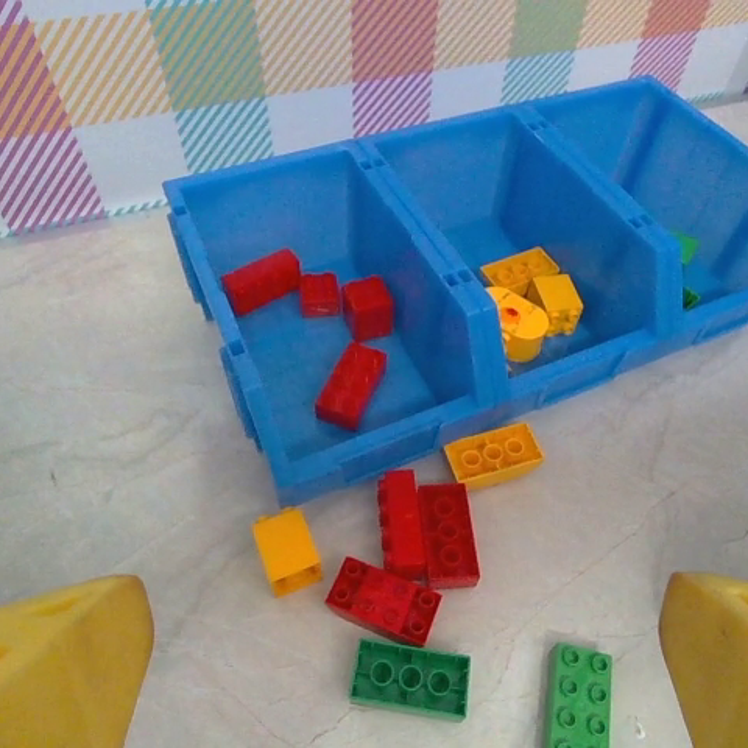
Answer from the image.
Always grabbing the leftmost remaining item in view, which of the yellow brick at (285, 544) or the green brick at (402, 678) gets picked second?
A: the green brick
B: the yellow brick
A
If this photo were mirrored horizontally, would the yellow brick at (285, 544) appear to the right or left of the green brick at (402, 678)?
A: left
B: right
B
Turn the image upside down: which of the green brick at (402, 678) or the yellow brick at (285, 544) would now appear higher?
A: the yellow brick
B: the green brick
B
